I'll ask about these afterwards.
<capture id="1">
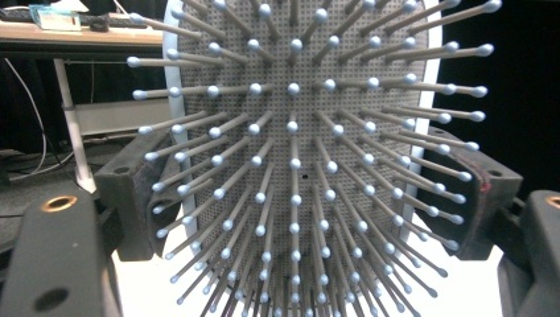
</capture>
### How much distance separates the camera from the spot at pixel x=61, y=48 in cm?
72.6

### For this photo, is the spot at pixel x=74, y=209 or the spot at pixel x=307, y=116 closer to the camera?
spot at pixel x=74, y=209

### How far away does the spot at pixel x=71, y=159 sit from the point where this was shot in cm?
151.4

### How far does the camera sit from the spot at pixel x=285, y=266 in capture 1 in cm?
10.3

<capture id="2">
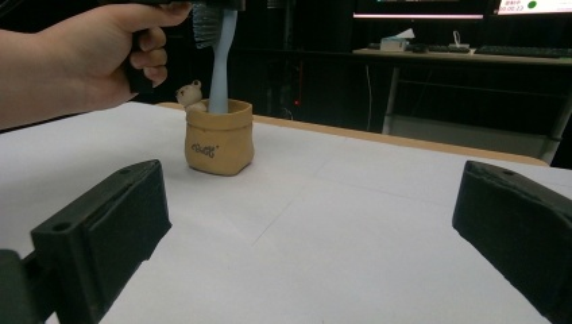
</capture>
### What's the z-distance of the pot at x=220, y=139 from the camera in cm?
33.1

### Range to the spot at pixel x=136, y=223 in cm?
7.4

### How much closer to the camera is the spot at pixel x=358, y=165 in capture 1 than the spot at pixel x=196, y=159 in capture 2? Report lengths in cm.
25.5

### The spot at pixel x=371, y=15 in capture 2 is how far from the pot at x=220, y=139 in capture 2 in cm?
154.5

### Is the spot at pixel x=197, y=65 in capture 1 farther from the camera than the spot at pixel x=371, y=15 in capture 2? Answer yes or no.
no

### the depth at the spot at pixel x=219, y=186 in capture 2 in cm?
32.8

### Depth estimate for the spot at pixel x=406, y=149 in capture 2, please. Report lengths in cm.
43.2

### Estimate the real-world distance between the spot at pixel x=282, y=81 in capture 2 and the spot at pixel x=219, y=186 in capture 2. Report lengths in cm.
167.5

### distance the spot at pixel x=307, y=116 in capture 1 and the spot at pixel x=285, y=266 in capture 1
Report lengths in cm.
5.4

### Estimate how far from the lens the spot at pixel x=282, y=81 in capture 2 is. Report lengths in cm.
190.9

